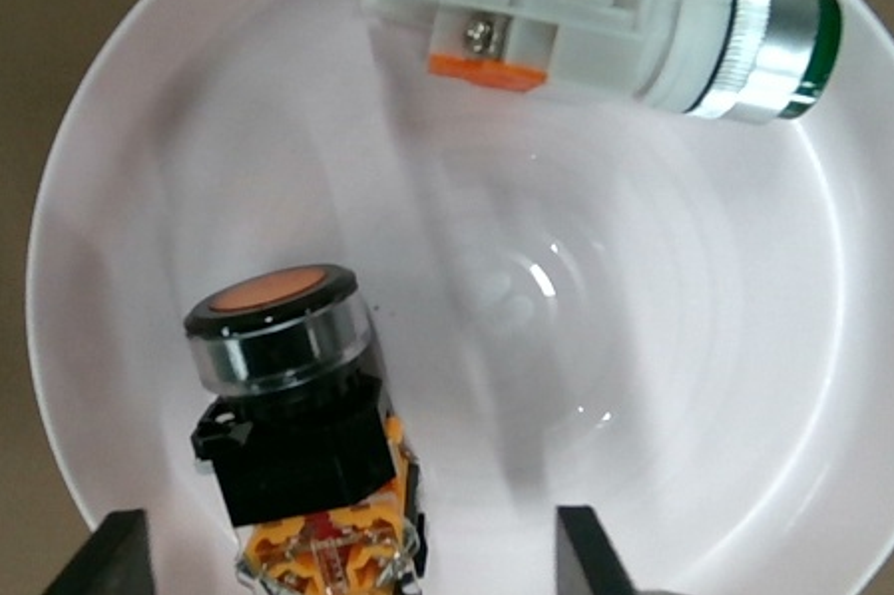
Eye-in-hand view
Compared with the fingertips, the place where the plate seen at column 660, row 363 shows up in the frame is higher.
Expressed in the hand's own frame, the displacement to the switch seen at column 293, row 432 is 10 mm to the left, 27 mm up and 15 mm back.
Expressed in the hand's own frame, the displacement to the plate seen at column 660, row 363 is 67 mm to the right, 34 mm up and 7 mm forward.
